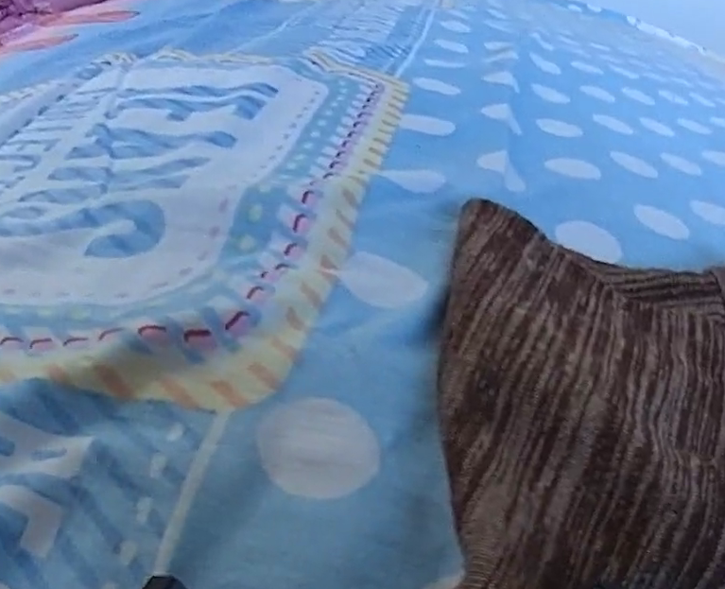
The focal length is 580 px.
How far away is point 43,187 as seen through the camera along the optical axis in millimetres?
211

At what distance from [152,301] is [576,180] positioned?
0.197m

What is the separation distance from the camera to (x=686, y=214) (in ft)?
0.834

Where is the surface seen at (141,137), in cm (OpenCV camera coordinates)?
(-10.2, -7.8, 25.1)

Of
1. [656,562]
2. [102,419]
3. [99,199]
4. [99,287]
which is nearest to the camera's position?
[656,562]

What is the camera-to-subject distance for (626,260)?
20.5cm

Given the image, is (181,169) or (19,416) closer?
(19,416)

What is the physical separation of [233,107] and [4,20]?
51.6cm

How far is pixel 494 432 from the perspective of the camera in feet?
0.394

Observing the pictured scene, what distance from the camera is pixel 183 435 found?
0.385 ft

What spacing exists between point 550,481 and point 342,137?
0.625 ft

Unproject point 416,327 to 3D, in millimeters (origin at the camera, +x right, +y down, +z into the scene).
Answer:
(14, 9, 152)

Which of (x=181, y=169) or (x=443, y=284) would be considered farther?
(x=181, y=169)

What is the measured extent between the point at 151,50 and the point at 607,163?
0.325 metres

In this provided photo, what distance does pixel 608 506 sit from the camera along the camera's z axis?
4.16 inches

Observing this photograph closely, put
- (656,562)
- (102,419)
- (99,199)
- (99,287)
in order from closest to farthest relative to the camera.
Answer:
(656,562)
(102,419)
(99,287)
(99,199)

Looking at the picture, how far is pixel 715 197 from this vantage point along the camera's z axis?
285 millimetres

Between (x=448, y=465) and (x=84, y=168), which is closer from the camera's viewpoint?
(x=448, y=465)

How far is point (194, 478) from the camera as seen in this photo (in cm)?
10.9

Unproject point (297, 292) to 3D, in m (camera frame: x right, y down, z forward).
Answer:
(-0.018, -0.001, 0.160)

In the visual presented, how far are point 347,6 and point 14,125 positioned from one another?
41.2 centimetres

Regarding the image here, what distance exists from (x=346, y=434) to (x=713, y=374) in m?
0.111

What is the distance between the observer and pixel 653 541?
100 millimetres
